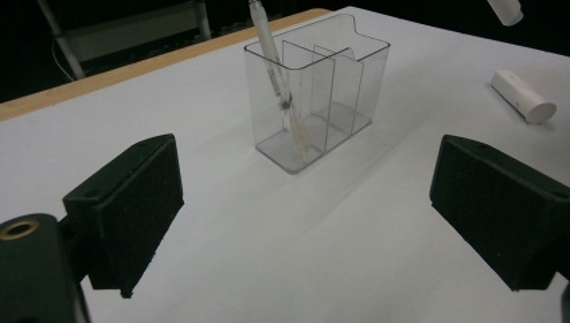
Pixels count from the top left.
Q: For a two-finger grasp, how wide is the short white cylinder at pixel x=524, y=97 in cm?
A: 2.9 centimeters
Q: Estimate the distance that separates the organizer at pixel x=336, y=81 and the short white cylinder at pixel x=524, y=97. Use cm.
A: 23.9 centimeters
Q: I need to know which is nearer the camera, the short white cylinder at pixel x=524, y=97 or the organizer at pixel x=336, y=81.
A: the organizer
